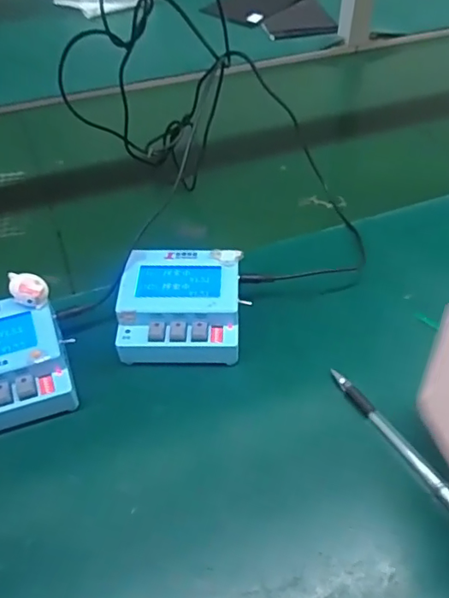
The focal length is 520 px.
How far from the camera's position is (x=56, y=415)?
0.413m

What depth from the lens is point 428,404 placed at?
36.0 cm

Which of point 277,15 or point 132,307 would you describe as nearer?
point 132,307

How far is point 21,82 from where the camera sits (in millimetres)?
994

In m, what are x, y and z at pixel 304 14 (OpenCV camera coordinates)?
(0.144, -0.480, 0.984)

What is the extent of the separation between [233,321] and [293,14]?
76.2 cm

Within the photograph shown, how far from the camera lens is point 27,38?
0.992m

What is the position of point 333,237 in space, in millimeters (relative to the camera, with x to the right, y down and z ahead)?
(118, -60, 566)

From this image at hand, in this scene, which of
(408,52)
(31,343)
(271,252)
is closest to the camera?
(31,343)

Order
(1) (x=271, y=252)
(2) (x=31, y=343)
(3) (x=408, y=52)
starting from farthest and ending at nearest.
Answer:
(3) (x=408, y=52)
(1) (x=271, y=252)
(2) (x=31, y=343)

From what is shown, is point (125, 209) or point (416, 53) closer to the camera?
point (125, 209)

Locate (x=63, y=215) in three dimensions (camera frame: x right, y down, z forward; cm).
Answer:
(-17.8, -8.6, 61.2)

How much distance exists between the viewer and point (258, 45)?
3.017ft

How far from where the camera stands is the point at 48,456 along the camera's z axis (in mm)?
394

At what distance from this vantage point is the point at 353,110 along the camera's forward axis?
0.975 metres

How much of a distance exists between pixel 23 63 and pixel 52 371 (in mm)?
768

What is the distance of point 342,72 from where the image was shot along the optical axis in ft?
3.076

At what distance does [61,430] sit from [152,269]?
15.7 centimetres

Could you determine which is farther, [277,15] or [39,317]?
[277,15]

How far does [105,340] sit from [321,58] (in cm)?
67.1

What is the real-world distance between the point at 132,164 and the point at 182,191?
0.245 feet

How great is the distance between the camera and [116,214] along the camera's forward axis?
0.603 m

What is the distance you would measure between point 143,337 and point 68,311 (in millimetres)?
73
